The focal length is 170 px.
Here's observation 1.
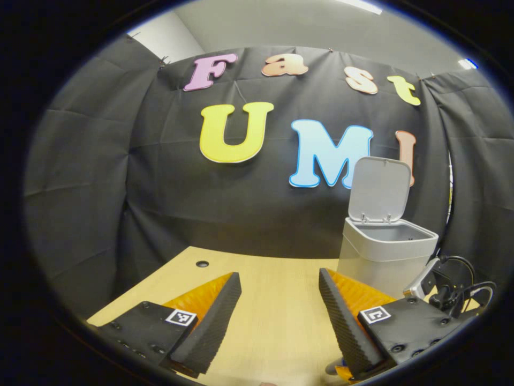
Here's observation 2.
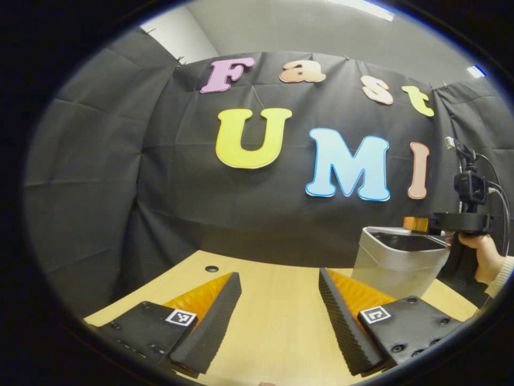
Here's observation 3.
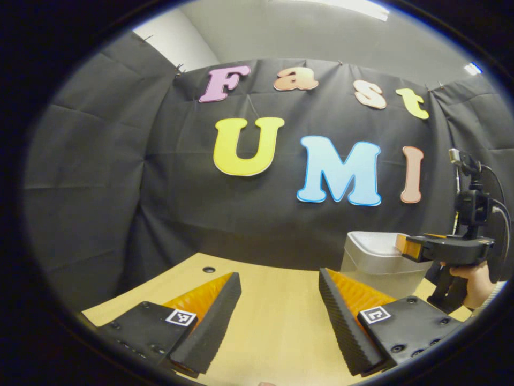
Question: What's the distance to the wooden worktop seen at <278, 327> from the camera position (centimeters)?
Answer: Roughly 34.2 centimeters.

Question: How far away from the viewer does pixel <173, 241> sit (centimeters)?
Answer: Roughly 90.3 centimeters.

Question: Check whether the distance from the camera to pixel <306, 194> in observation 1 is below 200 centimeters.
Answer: Yes.

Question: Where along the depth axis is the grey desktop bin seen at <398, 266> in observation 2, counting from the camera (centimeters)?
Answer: Roughly 23.2 centimeters.

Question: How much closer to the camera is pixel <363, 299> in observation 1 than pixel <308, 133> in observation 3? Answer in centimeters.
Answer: 69.9 centimeters.

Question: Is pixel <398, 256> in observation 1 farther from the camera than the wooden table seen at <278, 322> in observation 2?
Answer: No.

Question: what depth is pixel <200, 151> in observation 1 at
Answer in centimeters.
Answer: Roughly 79.2 centimeters.

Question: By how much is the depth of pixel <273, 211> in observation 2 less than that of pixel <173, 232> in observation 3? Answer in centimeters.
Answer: 14.7 centimeters.

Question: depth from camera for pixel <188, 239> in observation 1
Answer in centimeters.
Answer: Roughly 83.2 centimeters.

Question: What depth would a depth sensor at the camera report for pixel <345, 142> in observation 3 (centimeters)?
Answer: Roughly 73.0 centimeters.

